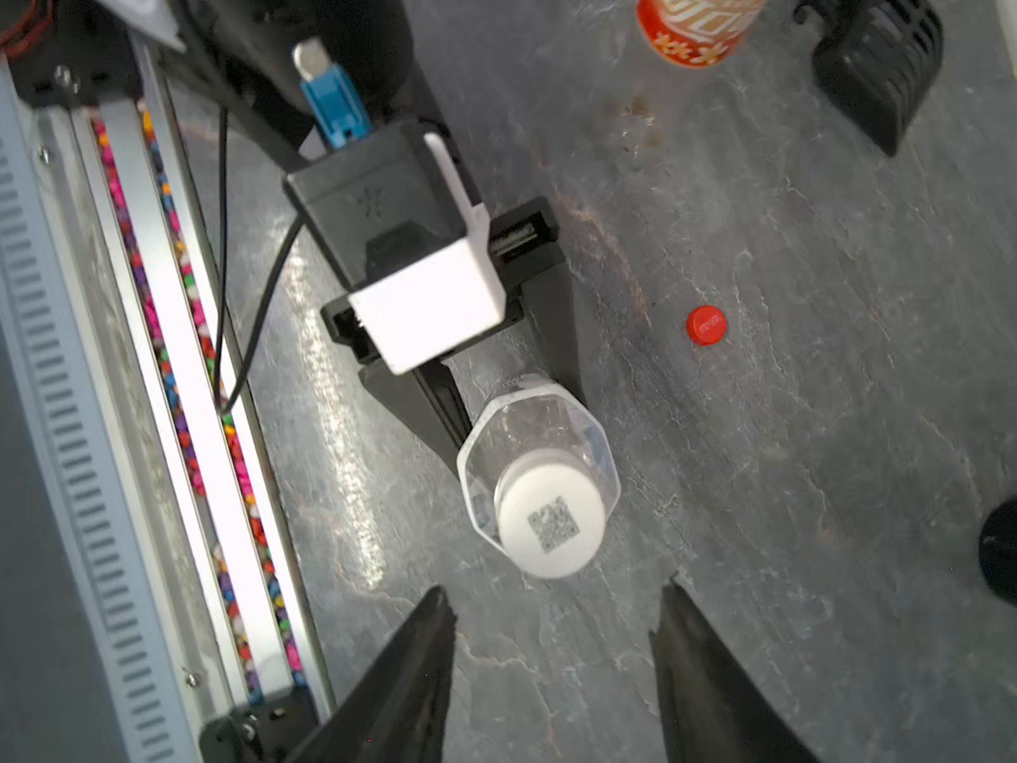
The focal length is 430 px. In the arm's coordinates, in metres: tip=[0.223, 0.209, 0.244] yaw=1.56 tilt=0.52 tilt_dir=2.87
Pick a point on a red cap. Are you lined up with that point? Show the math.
Red cap: at (707, 322)
Where the gripper would land: (544, 577)
Gap right in the image ≈ 0.153 m
Gap up in the image ≈ 0.098 m
Image right, in the arm's axes = (cos(yaw), sin(yaw)) = (cos(1.56), sin(1.56)) = (0.011, 1.000)
Image up, in the arm's axes = (-sin(yaw), cos(yaw)) = (-1.000, 0.011)
Move = gap right * image right + gap up * image up = 0.153 * (0.011, 1.000) + 0.098 * (-1.000, 0.011) = (-0.096, 0.154) m
Target = tip + move = (0.223, 0.209) + (-0.096, 0.154) = (0.127, 0.363) m
Length of the move = sqrt((-0.096)^2 + 0.154^2) = 0.181 m
Lined up (within 0.02 m)? 0.181 >= 0.02, so no
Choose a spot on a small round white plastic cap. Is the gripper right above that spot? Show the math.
Small round white plastic cap: at (546, 496)
Where the gripper would land: (544, 577)
Gap right in the image ≈ 0.000 m
Gap up in the image ≈ 0.021 m
Image right, in the arm's axes = (cos(yaw), sin(yaw)) = (cos(1.56), sin(1.56)) = (0.011, 1.000)
Image up, in the arm's axes = (-sin(yaw), cos(yaw)) = (-1.000, 0.011)
Move = gap right * image right + gap up * image up = 0.000 * (0.011, 1.000) + 0.021 * (-1.000, 0.011) = (-0.021, 0.000) m
Target = tip + move = (0.223, 0.209) + (-0.021, 0.000) = (0.202, 0.209) m
Length of the move = sqrt((-0.021)^2 + 0.000^2) = 0.021 m
Lined up (within 0.02 m)? 0.021 >= 0.02, so no
